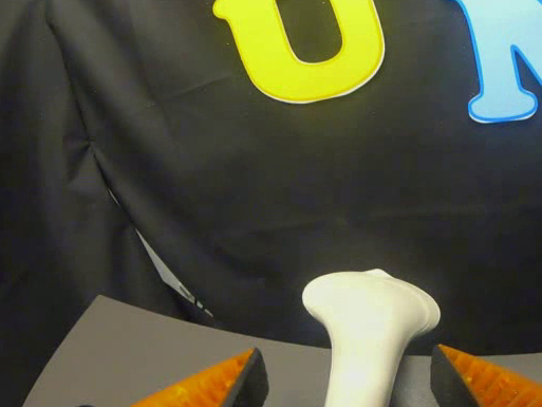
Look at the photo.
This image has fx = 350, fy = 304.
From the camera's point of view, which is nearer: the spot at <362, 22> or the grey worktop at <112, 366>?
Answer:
the grey worktop at <112, 366>
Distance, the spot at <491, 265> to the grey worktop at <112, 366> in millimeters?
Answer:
635 mm
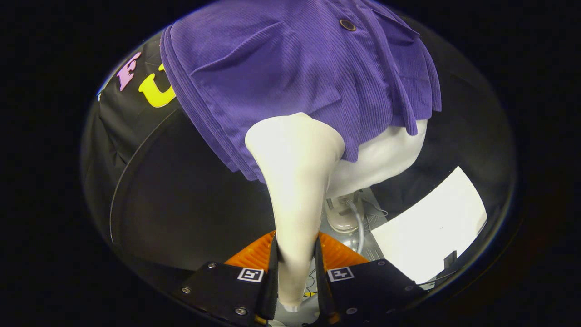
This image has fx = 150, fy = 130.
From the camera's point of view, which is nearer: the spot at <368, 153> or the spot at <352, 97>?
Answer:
the spot at <352, 97>
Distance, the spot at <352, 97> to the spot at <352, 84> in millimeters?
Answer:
19 mm
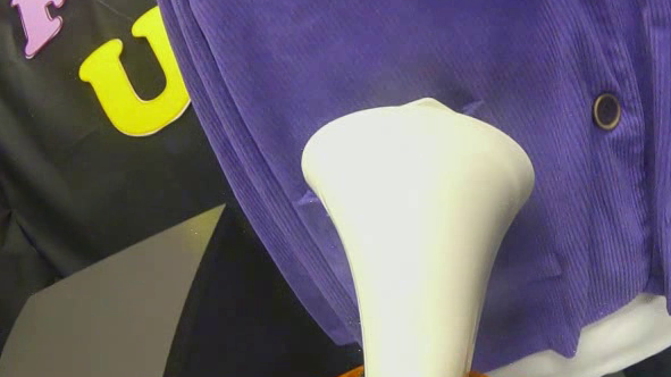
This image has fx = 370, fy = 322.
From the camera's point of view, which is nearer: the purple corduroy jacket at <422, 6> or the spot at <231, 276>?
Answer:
the purple corduroy jacket at <422, 6>
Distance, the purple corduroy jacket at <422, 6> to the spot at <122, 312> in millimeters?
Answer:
341 mm
